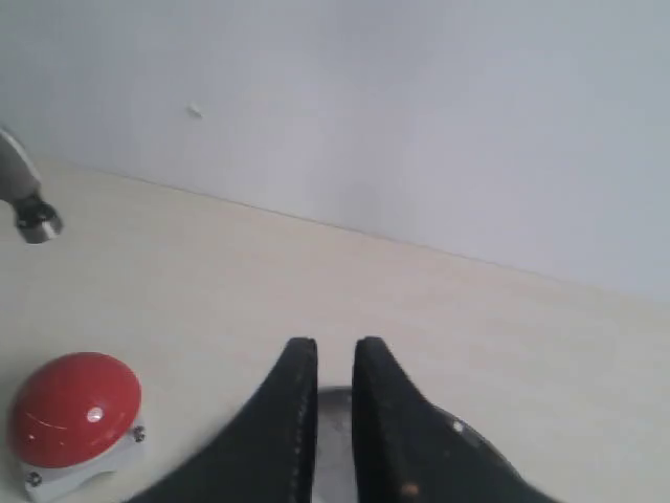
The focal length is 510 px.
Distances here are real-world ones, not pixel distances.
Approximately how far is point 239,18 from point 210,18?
1.42 inches

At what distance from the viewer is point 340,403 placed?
45.0 centimetres

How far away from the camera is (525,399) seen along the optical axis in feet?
1.546

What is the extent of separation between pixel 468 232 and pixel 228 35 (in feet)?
1.167

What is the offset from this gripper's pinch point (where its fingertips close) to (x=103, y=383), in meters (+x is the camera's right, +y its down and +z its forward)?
(-0.171, 0.079, 0.263)

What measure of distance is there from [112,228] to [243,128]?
0.214 metres

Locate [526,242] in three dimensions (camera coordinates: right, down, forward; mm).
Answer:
(222, 14, 598)

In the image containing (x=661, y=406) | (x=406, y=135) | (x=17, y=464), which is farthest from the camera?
(x=406, y=135)

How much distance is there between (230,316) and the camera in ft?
1.795

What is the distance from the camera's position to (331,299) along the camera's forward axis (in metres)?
0.579

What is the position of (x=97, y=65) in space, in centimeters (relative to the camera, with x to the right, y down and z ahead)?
(-30.6, -21.4, 67.6)

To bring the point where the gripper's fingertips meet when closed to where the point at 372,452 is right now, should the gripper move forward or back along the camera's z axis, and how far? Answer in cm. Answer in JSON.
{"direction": "back", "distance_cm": 3.0}

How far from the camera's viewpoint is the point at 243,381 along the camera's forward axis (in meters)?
0.478

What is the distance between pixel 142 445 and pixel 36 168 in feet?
1.816

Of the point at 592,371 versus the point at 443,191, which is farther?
the point at 443,191

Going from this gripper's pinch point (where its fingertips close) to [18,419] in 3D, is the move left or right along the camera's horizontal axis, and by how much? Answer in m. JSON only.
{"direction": "left", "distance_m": 0.224}

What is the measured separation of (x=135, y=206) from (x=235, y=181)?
141mm

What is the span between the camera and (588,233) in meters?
0.561

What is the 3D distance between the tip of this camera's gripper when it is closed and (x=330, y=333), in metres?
0.422

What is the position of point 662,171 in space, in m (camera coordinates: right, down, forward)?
(0.308, -0.055, 0.488)

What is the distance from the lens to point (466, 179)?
0.575 metres

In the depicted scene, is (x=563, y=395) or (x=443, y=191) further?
(x=443, y=191)

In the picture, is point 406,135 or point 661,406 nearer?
point 661,406

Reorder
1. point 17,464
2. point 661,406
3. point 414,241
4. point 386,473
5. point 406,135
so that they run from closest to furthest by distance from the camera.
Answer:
point 386,473 → point 17,464 → point 661,406 → point 406,135 → point 414,241

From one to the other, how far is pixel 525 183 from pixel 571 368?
0.626ft

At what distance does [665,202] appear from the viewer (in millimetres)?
507

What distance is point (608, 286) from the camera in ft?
1.950
